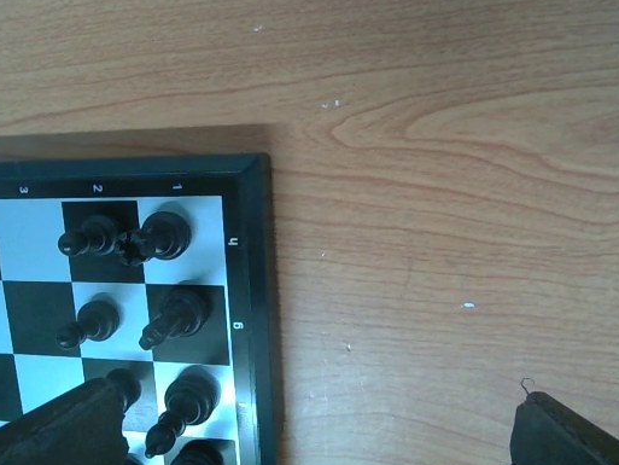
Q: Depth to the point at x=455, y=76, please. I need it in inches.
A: About 6.4 in.
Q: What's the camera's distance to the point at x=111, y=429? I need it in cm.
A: About 8.7 cm.
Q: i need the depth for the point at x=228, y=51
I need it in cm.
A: About 17.4 cm.
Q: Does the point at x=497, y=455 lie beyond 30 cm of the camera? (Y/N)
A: N.
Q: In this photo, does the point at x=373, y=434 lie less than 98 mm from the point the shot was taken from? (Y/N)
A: N.
